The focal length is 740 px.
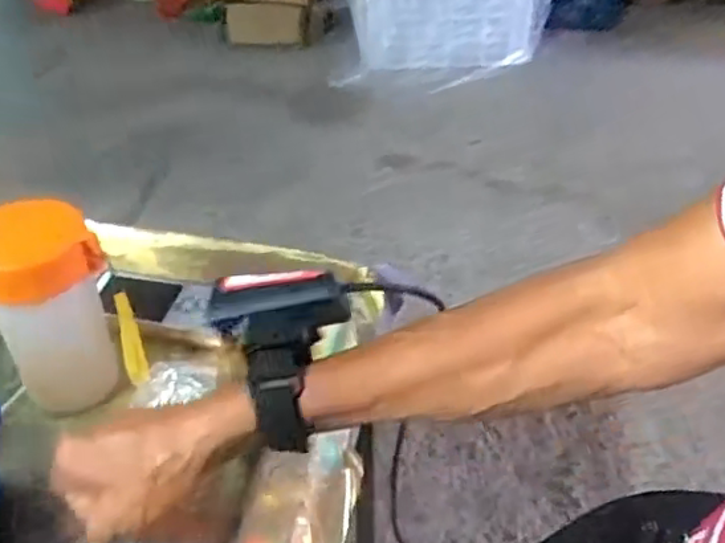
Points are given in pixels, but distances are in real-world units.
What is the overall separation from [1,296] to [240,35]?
2056mm

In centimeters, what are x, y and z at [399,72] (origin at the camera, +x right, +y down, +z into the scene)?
(10.5, -56.9, 212.5)

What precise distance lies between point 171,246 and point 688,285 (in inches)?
17.04

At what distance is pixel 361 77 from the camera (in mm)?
2089

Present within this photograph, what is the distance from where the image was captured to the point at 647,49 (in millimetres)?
2394

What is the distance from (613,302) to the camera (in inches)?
12.97

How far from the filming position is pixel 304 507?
1.459 feet

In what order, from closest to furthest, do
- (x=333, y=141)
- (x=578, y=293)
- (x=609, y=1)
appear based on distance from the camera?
(x=578, y=293)
(x=333, y=141)
(x=609, y=1)

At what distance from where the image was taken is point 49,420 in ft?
1.571

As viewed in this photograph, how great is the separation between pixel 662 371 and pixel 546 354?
50 mm

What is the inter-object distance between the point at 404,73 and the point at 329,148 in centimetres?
38.7

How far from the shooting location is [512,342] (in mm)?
343

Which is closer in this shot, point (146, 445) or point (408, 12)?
point (146, 445)

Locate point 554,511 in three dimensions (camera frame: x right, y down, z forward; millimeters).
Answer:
(265, 333, 1036)

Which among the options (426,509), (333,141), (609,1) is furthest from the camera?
(609,1)

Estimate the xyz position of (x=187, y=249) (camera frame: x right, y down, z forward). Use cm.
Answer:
(-14.7, -1.8, 61.9)

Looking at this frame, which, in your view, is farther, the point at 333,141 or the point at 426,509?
the point at 333,141

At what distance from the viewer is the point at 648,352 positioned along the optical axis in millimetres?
328

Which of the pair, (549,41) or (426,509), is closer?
(426,509)

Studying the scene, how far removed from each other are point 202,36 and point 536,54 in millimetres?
1050

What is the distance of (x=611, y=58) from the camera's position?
237.6 cm

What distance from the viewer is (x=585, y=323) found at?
337mm

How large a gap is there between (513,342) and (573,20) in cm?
223.0
